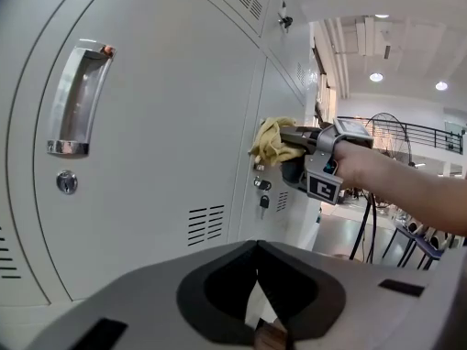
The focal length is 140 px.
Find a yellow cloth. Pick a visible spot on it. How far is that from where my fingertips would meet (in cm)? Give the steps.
Where the fingertips would meet: at (262, 237), depth ≈ 11.0 cm
Yellow cloth: at (270, 148), depth ≈ 25.8 cm
Ahead = object depth - fingertip depth = 25.8 - 11.0 = 14.8 cm
Right of the fingertips ≈ 2.4 cm
Down from the fingertips ≈ -10.0 cm
Distance = √(ahead² + right² + down²) = √(14.8² + 2.4² + (-10.0)²) = 18.0 cm
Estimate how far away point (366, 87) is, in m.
4.257
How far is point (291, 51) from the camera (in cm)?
34.1
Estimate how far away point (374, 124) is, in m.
4.345
